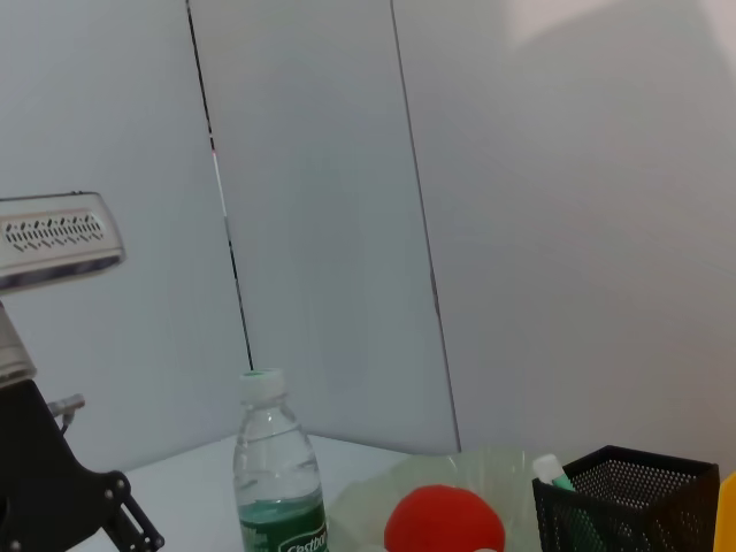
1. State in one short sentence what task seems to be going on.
The robot may be about to pick up or sort items on the table, but the exact task isn't clear.
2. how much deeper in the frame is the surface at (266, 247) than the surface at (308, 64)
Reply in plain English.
By about 13.4 centimeters.
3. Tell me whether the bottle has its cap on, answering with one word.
Yes
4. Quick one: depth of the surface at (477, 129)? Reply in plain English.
68.8 centimeters, roughly.
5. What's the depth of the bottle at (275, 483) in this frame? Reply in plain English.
Depth: 47.0 centimeters.
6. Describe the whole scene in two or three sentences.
Several items sit low in the frame in front of plain, pale panels with dark seams between them. There is a clear plastic bottle with a green label, a rounded red object, and a black mesh container with a white-and-green item sticking up at its edge. Part of a black and silver-grey mechanical device is visible on the left, and a bit of something yellow shows at the right edge.
